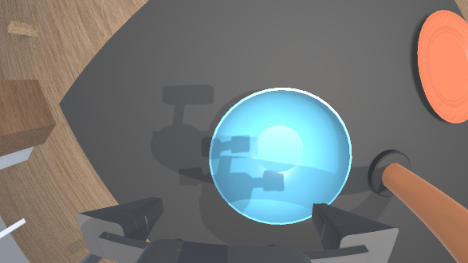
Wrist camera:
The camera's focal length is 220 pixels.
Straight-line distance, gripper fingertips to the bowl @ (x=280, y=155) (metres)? 0.253
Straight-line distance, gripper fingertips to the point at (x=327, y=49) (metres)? 0.311
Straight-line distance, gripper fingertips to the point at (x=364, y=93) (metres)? 0.321
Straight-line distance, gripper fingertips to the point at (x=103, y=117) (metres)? 0.397
